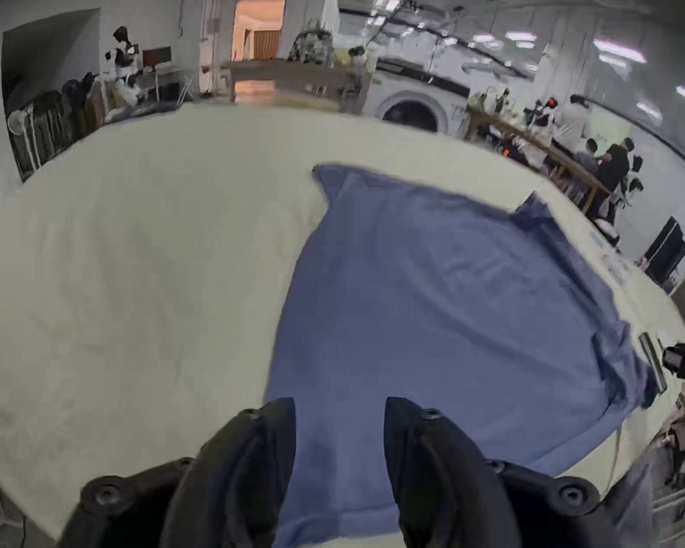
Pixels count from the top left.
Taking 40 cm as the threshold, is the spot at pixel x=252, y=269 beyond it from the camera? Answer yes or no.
No
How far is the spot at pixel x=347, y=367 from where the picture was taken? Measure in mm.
192 mm
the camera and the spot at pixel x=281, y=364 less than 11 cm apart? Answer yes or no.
No
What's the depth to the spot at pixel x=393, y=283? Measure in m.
0.261 m
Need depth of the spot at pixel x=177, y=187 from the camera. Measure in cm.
31.6 cm
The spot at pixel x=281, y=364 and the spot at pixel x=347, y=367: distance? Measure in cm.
5.2 cm
